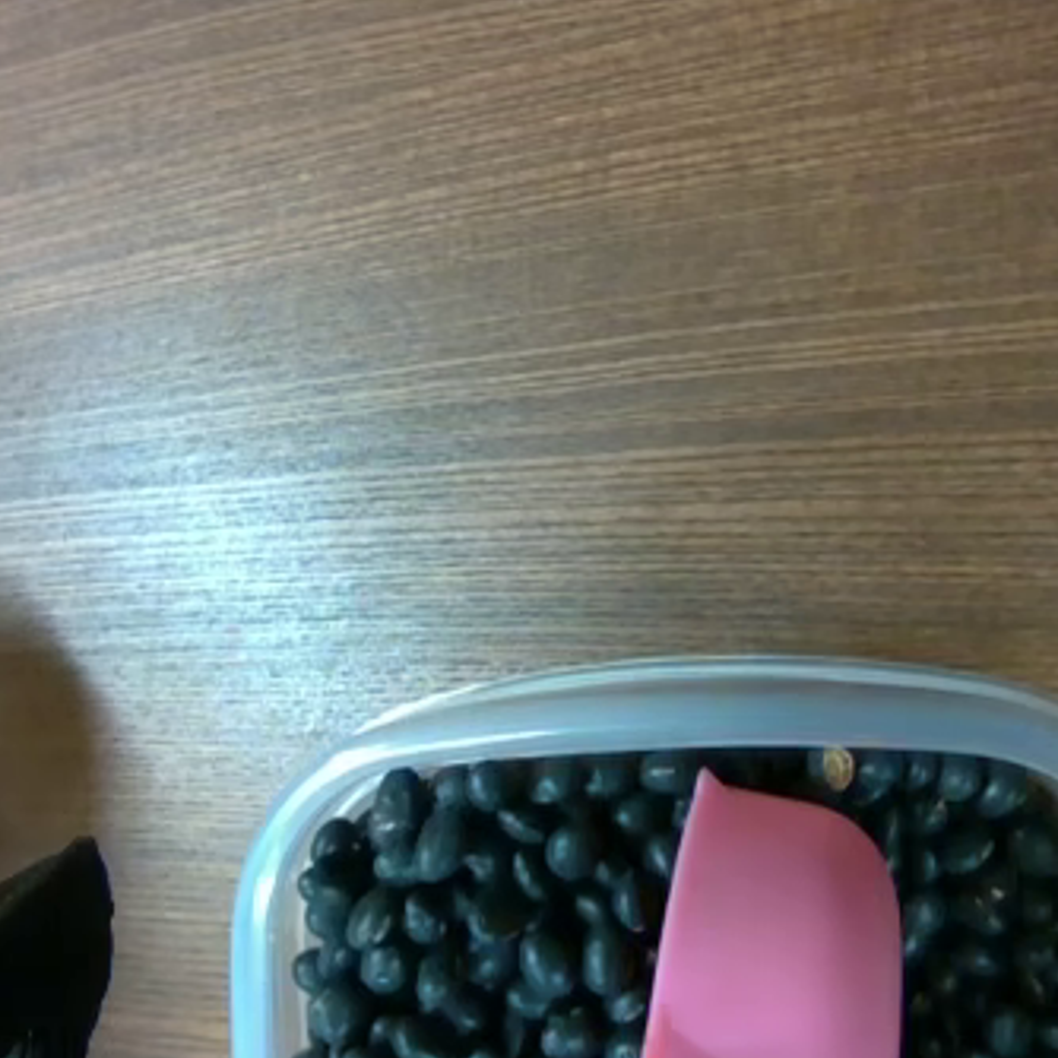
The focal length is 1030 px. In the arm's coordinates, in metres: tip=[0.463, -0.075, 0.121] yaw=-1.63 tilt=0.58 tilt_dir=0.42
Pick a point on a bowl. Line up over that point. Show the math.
Bowl: pixel (666, 704)
Going straight down, the gripper lands at: (738, 791)
Gap right in the image ≈ -0.010 m
Gap up in the image ≈ 0.013 m
Image right, in the arm's axes = (cos(yaw), sin(yaw)) = (cos(-1.63), sin(-1.63)) = (-0.059, -0.998)
Image up, in the arm's axes = (-sin(yaw), cos(yaw)) = (0.998, -0.059)
Move = gap right × image right + gap up × image up = -0.010 × (-0.059, -0.998) + 0.013 × (0.998, -0.059) = (0.014, 0.009) m
Target = tip + move = (0.463, -0.075) + (0.014, 0.009) = (0.477, -0.066) m
Length of the move = √(0.014² + 0.009²) = 0.017 m
Already lined up (within 0.02 m)? 0.017 < 0.02, so yes
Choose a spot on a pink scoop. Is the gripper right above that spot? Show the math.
Pink scoop: pixel (780, 958)
Going straight down, the gripper lands at: (738, 791)
Gap right in the image ≈ 0.008 m
Gap up in the image ≈ -0.021 m
Image right, in the arm's axes = (cos(yaw), sin(yaw)) = (cos(-1.63), sin(-1.63)) = (-0.059, -0.998)
Image up, in the arm's axes = (-sin(yaw), cos(yaw)) = (0.998, -0.059)
Move = gap right × image right + gap up × image up = 0.008 × (-0.059, -0.998) + (-0.021) × (0.998, -0.059) = (-0.021, -0.007) m
Target = tip + move = (0.463, -0.075) + (-0.021, -0.007) = (0.442, -0.082) m
Length of the move = √((-0.021)² + (-0.007)²) = 0.022 m
Lined up (within 0.02 m)? 0.022 ≥ 0.02, so no
